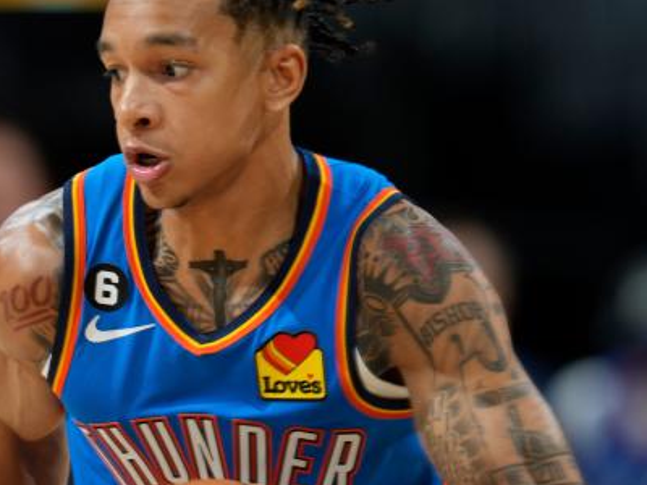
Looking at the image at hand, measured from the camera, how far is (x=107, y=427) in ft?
29.6

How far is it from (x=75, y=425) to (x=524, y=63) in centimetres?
1591

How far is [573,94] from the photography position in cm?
2520

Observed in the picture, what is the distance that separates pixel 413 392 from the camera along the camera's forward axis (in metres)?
8.73

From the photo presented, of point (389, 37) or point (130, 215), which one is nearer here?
point (130, 215)

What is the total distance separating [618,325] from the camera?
69.0 ft

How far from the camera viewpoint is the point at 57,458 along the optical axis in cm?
978

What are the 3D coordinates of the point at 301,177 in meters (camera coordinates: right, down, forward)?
(-0.04, -0.11, 9.15)

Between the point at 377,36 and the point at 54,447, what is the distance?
14431 mm

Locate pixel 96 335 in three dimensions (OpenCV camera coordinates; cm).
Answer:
(-39, 16, 900)

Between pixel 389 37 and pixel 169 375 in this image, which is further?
pixel 389 37

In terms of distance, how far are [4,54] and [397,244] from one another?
15048 mm

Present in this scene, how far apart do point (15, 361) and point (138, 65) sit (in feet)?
2.83

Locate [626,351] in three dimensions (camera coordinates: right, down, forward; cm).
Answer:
(118, 42, 2041)

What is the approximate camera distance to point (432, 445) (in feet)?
28.0

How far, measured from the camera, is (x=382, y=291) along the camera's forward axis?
28.8 feet

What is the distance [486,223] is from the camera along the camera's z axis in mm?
24370

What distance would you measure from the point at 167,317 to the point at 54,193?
0.61 metres

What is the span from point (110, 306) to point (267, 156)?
374 millimetres

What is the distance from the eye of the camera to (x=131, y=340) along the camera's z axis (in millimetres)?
8964
